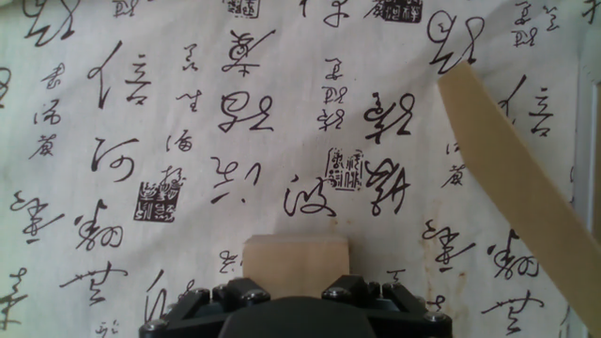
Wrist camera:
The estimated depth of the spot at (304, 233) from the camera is 31.1 cm.
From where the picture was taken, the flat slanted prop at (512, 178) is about 25.9 cm away.
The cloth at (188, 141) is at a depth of 31.2 cm.
